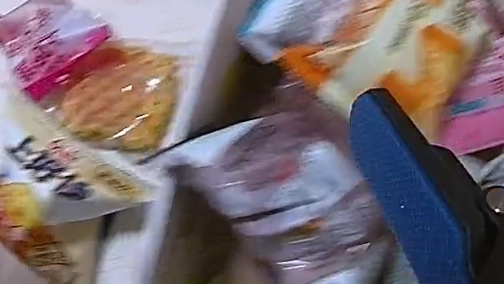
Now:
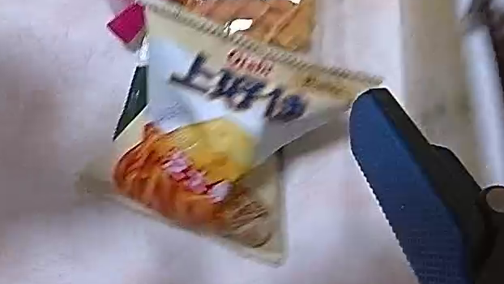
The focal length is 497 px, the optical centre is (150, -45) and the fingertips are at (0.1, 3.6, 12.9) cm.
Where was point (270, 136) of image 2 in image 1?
[61, 206]
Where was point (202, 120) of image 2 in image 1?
[16, 181]
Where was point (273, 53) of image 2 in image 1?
[85, 149]
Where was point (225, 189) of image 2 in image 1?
[23, 233]
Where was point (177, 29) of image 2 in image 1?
[21, 115]
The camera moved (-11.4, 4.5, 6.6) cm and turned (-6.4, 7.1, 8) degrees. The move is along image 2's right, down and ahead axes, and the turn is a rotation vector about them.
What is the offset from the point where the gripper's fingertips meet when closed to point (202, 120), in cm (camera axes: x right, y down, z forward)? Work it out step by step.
Match in image 1: (16, 181)
Lens distortion: large, but it has little effect on this depth
Corrected for the turn = (16, 181) rotated by (6.4, -7.1, -8) degrees = (-15, 144)
Shift in x = -15 - 202 = -217 px
Pixels from centre = -15 - 150 = -165 px
Depth = (focal length · move right - pixels from centre · move ahead) / shift = (497 · (-11.4) - (-165) · 6.6) / (-217) = (-5665.8 - (-1089)) / (-217) = -4576.8 / (-217) = 21.1 cm
Right of the camera ≈ 2.3 cm
Down from the camera ≈ 7.3 cm
From the fingertips = (right, down, depth) - fingertips = (2.3, 7.3, 21.1) - (0.1, 3.6, 12.9) = (2.2, 3.7, 8.2) cm
Between the fingers? no
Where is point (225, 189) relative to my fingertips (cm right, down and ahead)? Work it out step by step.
Match in image 1: (23, 233)
Lens distortion: too large to triangulate
Depth by eye ≈ 19.4 cm
Right of the camera ≈ 3.2 cm
Down from the camera ≈ 10.0 cm
From the fingertips = (right, down, depth) - fingertips = (3.2, 10.0, 19.4) - (0.1, 3.6, 12.9) = (3.1, 6.4, 6.5) cm
Between the fingers? no
